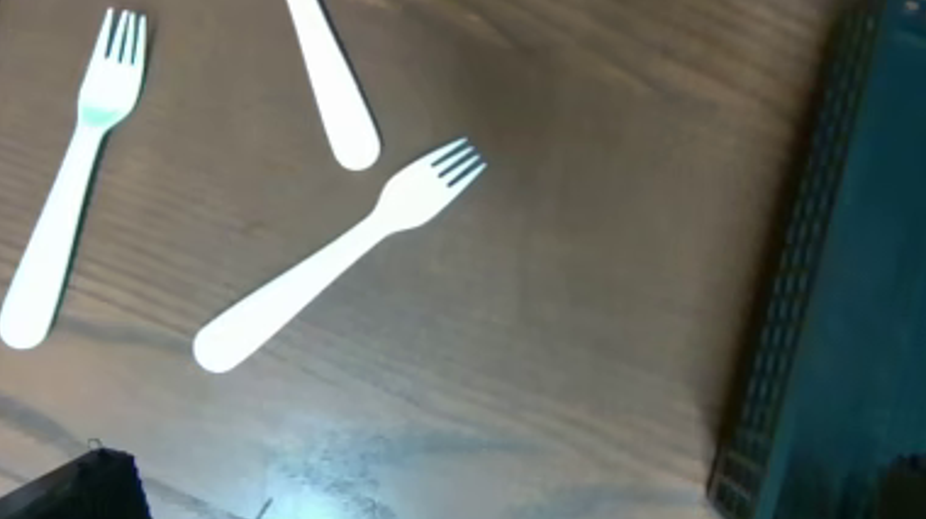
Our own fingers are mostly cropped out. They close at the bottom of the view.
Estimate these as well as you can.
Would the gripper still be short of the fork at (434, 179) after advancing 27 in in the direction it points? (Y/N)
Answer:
N.
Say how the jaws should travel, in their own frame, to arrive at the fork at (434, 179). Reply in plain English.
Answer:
Go 1.3 in to the left, 3.1 in down and 10.9 in forward.
